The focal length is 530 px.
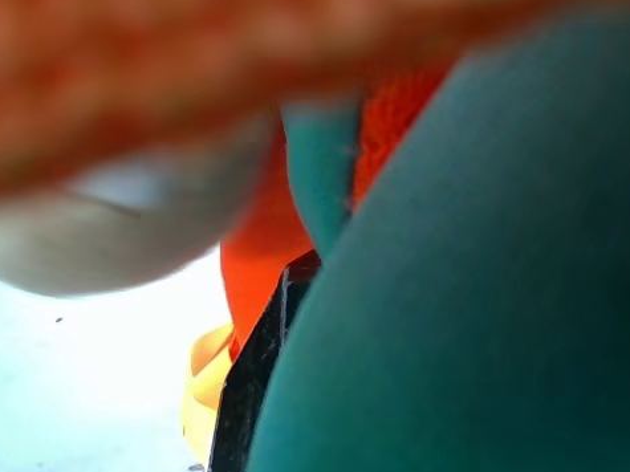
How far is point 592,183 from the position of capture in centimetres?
5.7

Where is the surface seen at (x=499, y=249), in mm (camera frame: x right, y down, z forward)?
(22, 2, 63)

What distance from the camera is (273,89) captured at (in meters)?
0.062

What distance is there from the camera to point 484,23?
0.222 feet

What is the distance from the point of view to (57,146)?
0.052 metres

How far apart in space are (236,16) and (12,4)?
2.2cm

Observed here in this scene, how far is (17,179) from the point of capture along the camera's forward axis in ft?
0.179

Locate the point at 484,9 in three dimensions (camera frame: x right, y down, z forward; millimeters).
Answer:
(22, -30, 67)

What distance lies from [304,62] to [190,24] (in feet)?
0.046

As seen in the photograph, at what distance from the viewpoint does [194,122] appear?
0.194ft

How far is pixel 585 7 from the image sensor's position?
59 mm

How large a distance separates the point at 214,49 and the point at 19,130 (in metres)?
0.021

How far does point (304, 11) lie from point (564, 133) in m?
0.033

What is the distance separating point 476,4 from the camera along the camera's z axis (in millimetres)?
65

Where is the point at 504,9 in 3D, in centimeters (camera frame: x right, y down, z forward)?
(2.5, -3.0, 6.7)

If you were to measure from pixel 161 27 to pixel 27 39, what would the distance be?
0.013 meters

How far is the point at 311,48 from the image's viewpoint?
0.190 ft

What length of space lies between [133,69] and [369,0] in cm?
2.8
